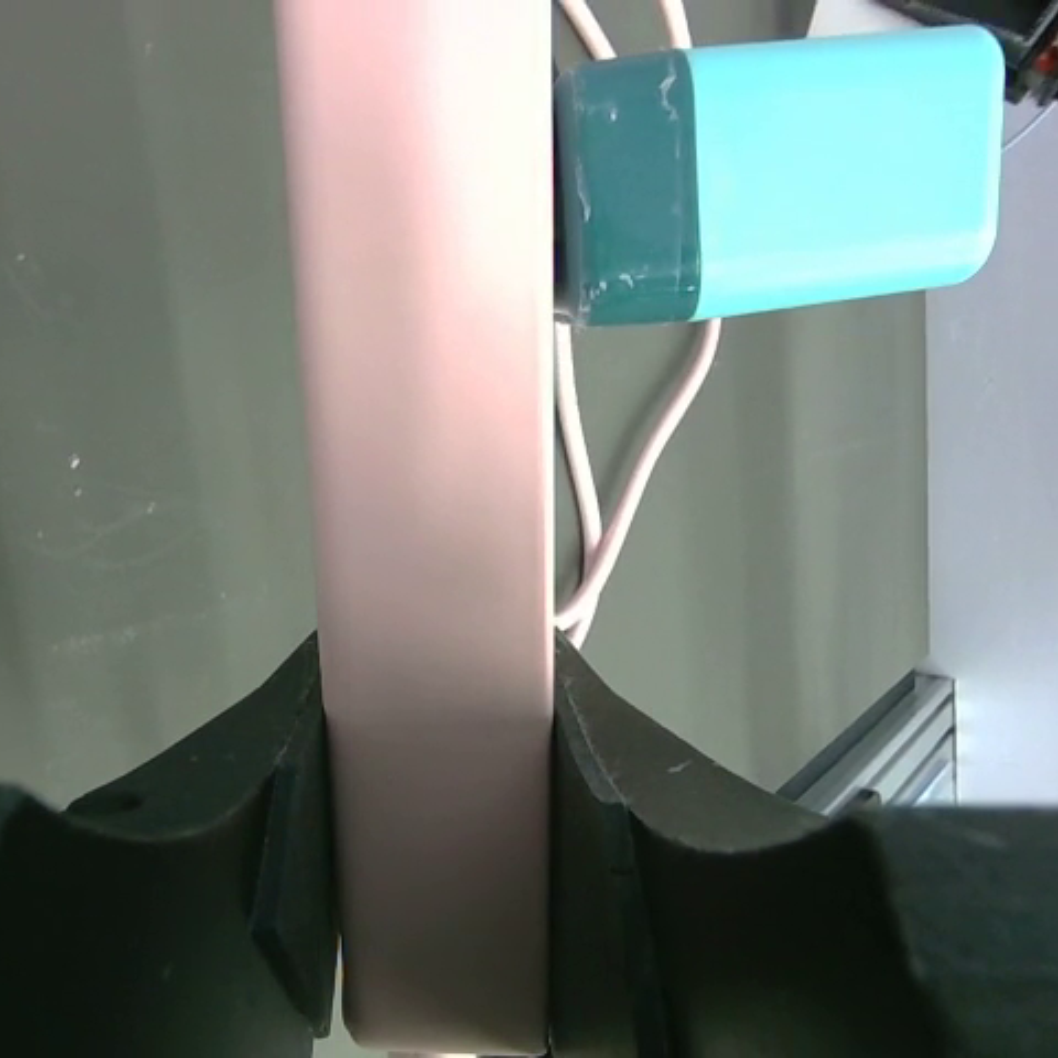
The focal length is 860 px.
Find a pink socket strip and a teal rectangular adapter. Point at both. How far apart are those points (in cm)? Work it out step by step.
Pink socket strip: pixel (415, 98), depth ≈ 8.1 cm
Teal rectangular adapter: pixel (743, 177), depth ≈ 8.4 cm
Offset across the image ≈ 3.3 cm
Depth offset = 8.4 − 8.1 = 0.3 cm
Straight-line distance = √(offset across the image² + depth offset²) = √(3.3² + 0.3²) = 3.3 cm
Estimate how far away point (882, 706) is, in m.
0.621
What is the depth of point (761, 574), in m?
0.453
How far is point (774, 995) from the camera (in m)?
0.047
